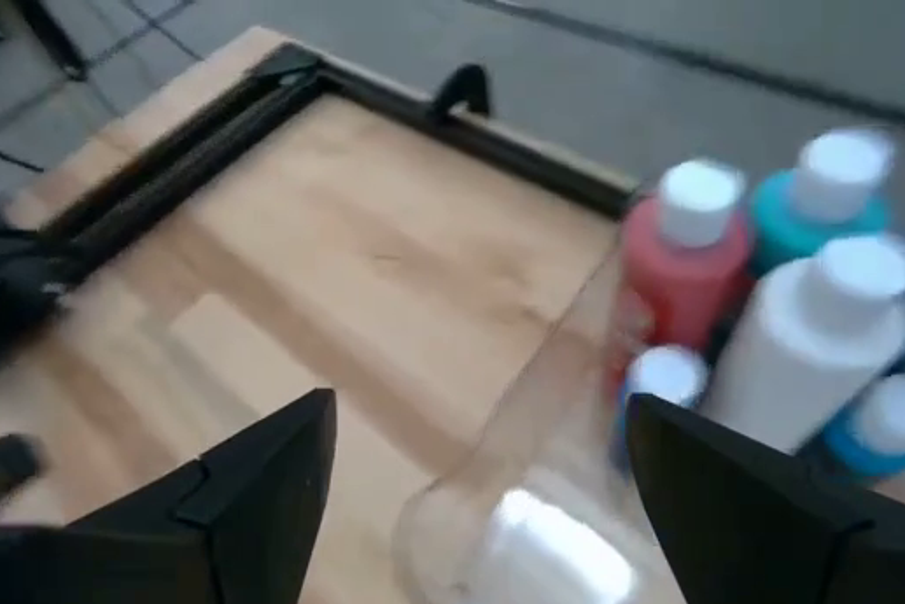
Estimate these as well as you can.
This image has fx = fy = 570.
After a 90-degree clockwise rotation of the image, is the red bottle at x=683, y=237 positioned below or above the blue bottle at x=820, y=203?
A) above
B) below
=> A
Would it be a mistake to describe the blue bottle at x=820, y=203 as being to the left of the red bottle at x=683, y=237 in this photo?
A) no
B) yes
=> B
